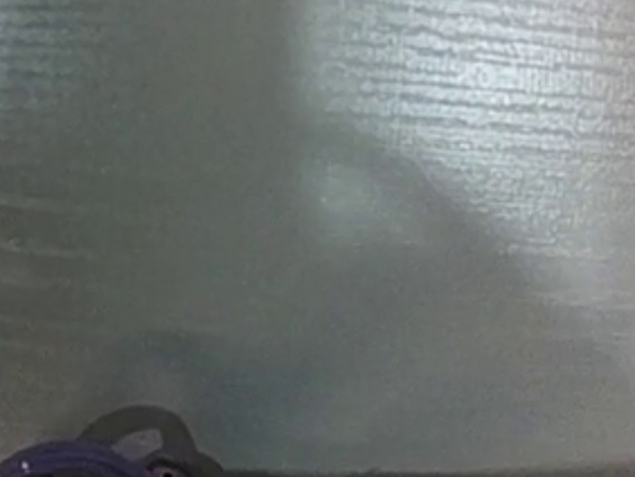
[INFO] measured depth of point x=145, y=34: 9.4 centimetres
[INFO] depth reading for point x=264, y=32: 9.4 centimetres
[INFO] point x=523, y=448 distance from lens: 10.8 centimetres
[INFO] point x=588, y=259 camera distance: 10.1 centimetres
